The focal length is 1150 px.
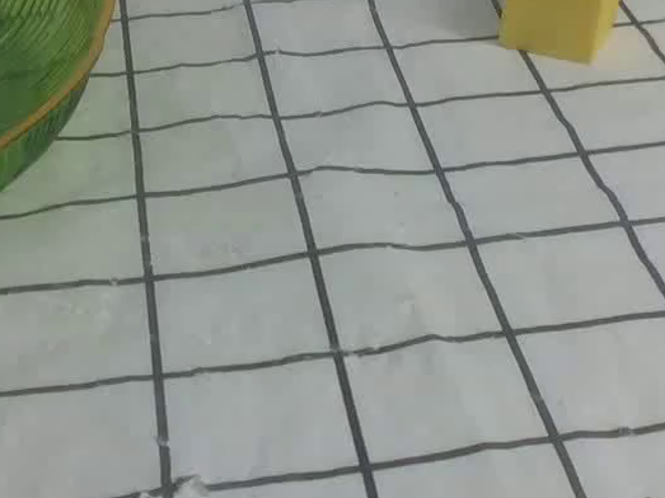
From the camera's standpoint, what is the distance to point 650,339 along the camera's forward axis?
31.0 cm

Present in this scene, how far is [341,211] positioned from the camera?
0.355 m

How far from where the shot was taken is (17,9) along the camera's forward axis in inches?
16.78

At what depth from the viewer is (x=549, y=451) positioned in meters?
0.280

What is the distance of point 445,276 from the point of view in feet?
1.085

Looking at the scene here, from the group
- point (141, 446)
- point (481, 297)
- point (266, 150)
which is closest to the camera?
point (141, 446)

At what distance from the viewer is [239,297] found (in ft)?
1.063

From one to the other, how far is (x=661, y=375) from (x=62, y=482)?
15.4 cm

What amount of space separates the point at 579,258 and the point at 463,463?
8.7cm

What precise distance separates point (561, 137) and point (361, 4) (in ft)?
0.371

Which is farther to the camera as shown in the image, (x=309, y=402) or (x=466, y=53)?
(x=466, y=53)

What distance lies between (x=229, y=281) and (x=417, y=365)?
6.2cm

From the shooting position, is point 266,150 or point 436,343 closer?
point 436,343

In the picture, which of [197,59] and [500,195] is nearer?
[500,195]

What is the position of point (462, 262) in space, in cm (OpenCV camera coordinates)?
(3.8, 0.4, 33.5)

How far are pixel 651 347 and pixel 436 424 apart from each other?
0.065 meters

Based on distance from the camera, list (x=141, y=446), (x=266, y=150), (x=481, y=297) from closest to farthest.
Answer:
(x=141, y=446)
(x=481, y=297)
(x=266, y=150)

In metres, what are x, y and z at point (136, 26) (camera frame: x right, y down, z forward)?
(-0.074, -0.085, 0.445)

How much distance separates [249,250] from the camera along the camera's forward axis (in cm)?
33.9

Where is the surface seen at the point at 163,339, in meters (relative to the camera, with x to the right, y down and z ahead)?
(-0.046, 0.025, 0.310)

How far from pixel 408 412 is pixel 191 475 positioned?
0.057 m

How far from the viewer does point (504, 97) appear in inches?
15.93

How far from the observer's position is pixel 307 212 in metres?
0.354
